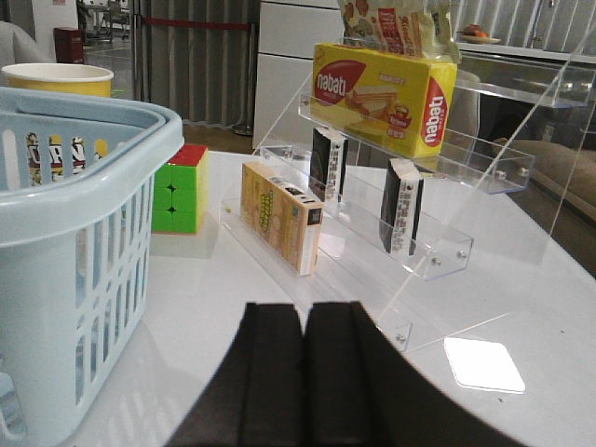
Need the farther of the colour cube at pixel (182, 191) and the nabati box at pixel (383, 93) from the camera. colour cube
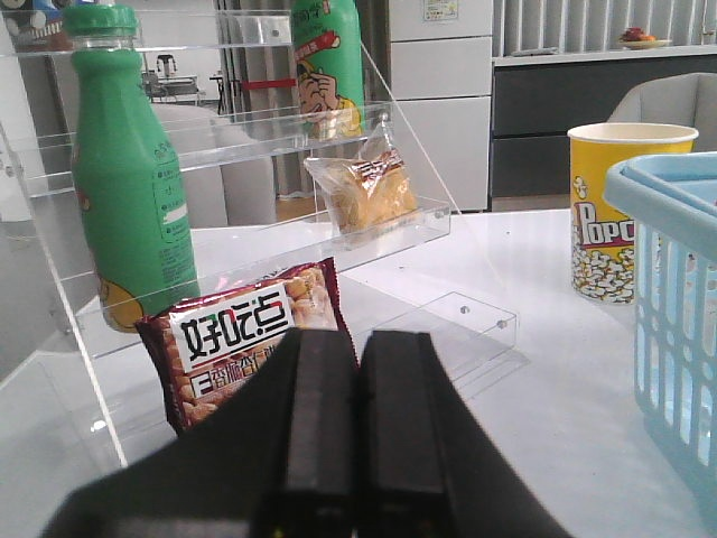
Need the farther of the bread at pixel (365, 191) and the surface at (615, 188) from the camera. bread at pixel (365, 191)
